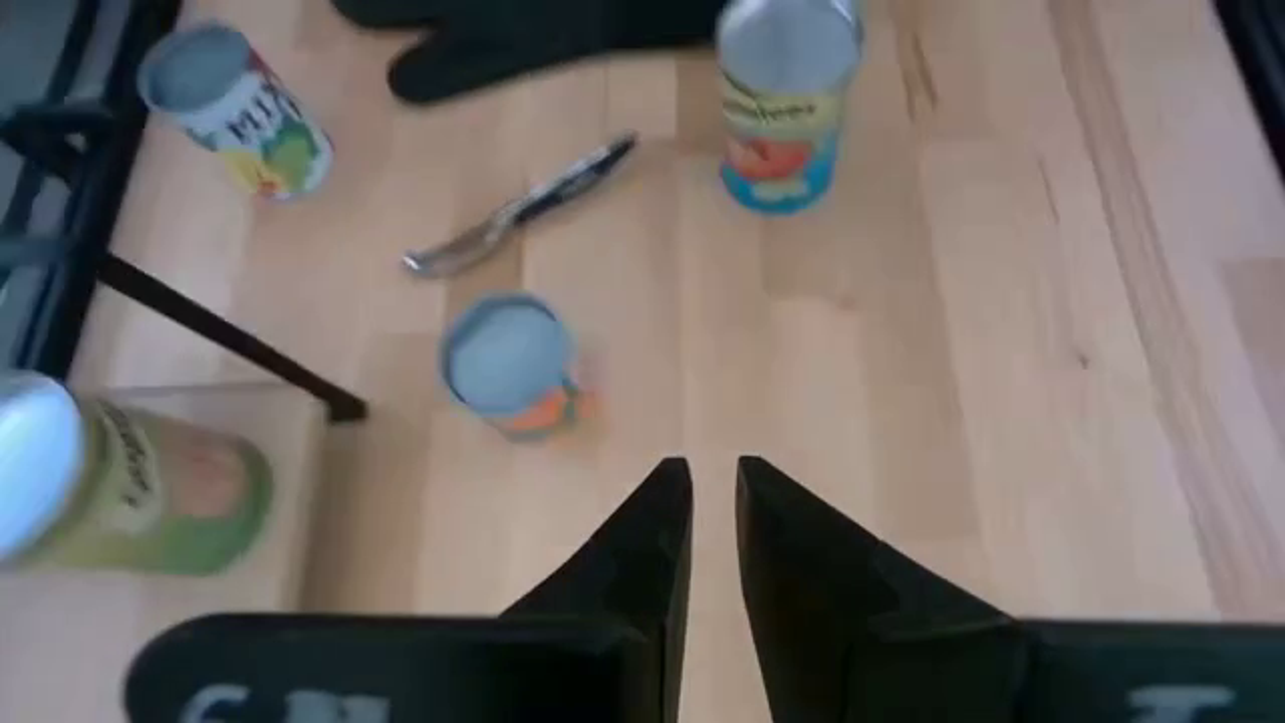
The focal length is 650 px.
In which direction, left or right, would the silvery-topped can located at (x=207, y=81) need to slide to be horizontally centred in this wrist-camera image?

right

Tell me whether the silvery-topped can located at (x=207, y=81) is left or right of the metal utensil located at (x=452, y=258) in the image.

left

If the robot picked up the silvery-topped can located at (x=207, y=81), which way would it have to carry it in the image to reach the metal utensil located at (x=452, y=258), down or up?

down

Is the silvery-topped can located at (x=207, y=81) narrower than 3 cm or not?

no

